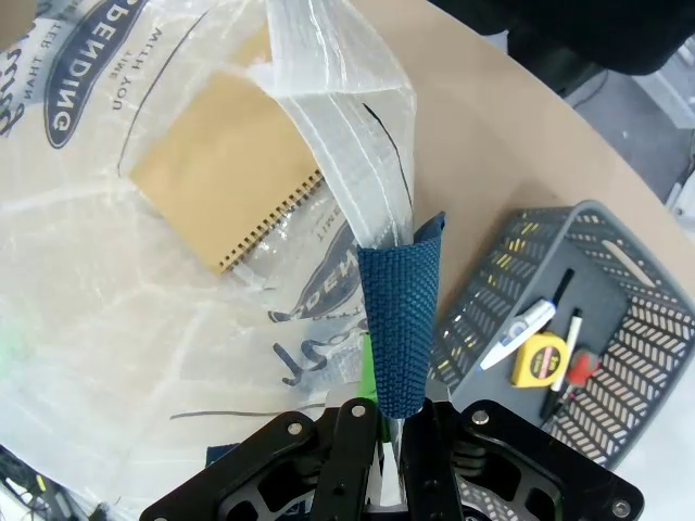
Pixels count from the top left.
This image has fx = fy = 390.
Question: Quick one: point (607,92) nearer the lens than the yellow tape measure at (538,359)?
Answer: nope

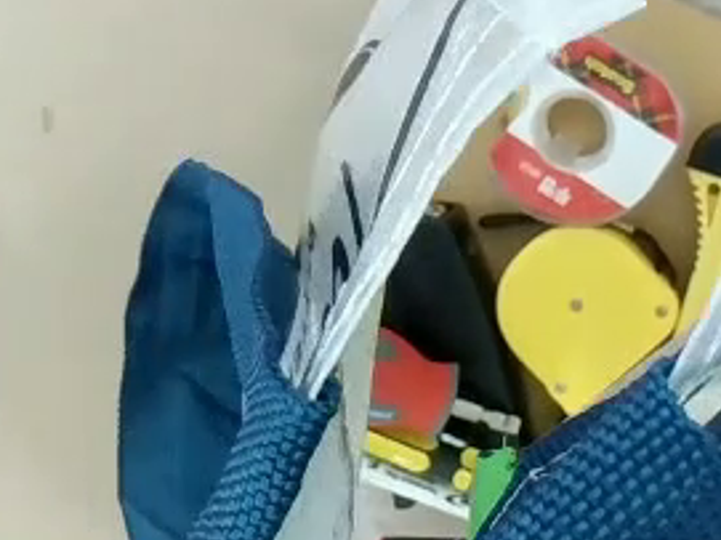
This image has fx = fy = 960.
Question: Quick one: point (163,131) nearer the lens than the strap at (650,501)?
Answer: nope

